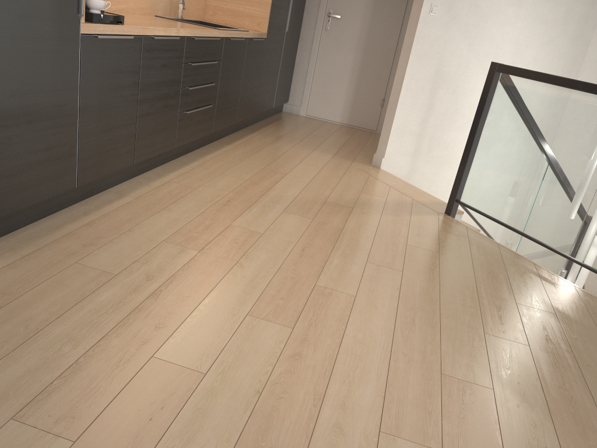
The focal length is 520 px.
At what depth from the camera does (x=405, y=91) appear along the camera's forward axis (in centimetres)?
410

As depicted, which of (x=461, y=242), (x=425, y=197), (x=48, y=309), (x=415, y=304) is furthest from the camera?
(x=425, y=197)

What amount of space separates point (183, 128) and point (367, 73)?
287 cm

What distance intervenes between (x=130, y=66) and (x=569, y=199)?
2.41 metres

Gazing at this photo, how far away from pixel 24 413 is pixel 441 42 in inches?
151

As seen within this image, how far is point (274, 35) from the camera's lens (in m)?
4.77

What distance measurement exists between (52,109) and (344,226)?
1.58 m

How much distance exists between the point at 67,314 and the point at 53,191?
78cm

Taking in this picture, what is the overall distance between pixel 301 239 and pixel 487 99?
1524 millimetres

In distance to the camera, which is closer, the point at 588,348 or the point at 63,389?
the point at 63,389

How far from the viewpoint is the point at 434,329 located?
81.2 inches

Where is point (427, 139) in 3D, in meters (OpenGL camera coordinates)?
(1.11, 0.73, -4.45)

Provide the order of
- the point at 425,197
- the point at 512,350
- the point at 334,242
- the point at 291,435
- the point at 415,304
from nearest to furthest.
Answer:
the point at 291,435 < the point at 512,350 < the point at 415,304 < the point at 334,242 < the point at 425,197

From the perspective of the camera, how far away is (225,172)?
136 inches

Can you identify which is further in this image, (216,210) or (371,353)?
(216,210)

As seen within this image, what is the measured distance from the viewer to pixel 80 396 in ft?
4.58

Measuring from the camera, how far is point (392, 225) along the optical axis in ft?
10.2

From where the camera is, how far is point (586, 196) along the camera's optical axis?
2714 mm

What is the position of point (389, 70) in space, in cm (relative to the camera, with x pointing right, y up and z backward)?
(98, 165, -557)

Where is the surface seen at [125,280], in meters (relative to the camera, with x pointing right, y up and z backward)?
(-0.66, -0.22, -1.98)

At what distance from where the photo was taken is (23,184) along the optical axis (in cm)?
208

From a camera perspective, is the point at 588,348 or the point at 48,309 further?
the point at 588,348

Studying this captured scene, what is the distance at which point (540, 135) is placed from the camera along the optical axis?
2.92 m
